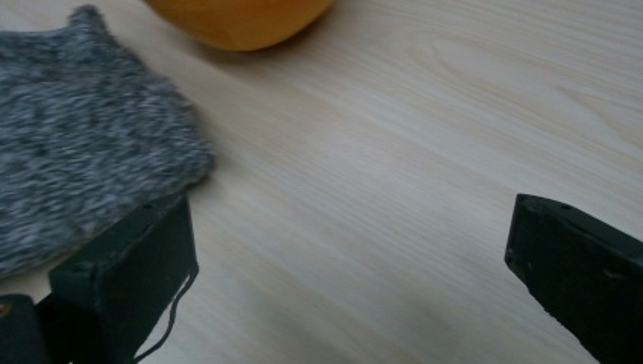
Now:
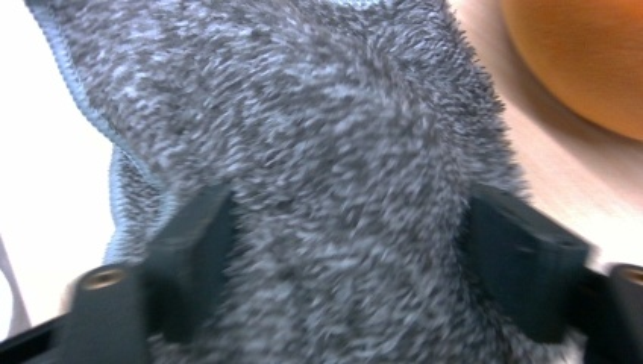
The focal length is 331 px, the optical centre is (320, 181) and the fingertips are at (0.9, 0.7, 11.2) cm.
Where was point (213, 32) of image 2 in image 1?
out of view
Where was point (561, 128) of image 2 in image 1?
[229, 62]
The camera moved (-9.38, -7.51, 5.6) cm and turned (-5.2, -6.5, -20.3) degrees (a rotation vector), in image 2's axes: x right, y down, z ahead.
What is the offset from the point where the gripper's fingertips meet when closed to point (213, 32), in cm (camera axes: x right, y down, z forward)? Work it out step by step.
Match in image 1: out of view, so can't triangulate
Estimated depth ~ 10.4 cm
Right of the camera = (x - centre x) * depth / focal length = (213 - 320) * 10.4 / 331 = -3.4 cm
Down from the camera = (y - centre y) * depth / focal length = (32 - 181) * 10.4 / 331 = -4.7 cm
Offset = (right, down, depth) - fingertips = (-3.4, -4.7, 10.4) - (0.9, 0.7, 11.2) = (-4.3, -5.4, -0.8) cm
Would the fingertips close on that exact spot? no
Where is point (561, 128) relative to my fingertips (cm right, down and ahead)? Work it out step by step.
Match in image 1: (229, 62)
Lens distortion: small
Corrected for the turn = (229, 62) rotated by (5.2, 6.5, 20.3) degrees = (318, 11)
Shift in x = 318 - 561 = -243 px
Pixels from centre = 318 - 320 = -2 px
Depth = (focal length * move right - pixels from centre * move ahead) / shift = (331 * (-9.38) - (-2) * 5.6) / (-243) = (-3104.78 - (-11.2)) / (-243) = -3093.58 / (-243) = 12.7 cm
Right of the camera ~ 9.4 cm
Down from the camera ~ -2.1 cm
Offset = (right, down, depth) - fingertips = (9.4, -2.1, 12.7) - (0.9, 0.7, 11.2) = (8.5, -2.8, 1.5) cm
Would the fingertips close on that exact spot? no
